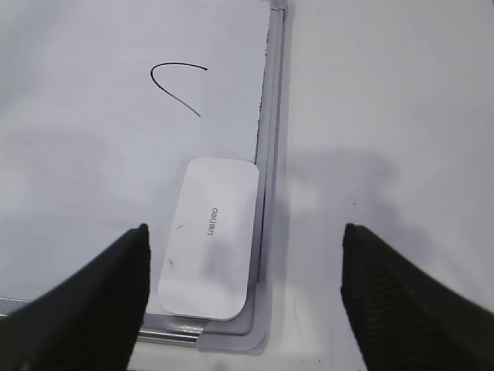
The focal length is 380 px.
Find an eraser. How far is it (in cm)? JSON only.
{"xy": [210, 236], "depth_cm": 27.7}
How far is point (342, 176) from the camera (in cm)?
35.5
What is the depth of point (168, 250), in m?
0.271
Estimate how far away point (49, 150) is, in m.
0.359
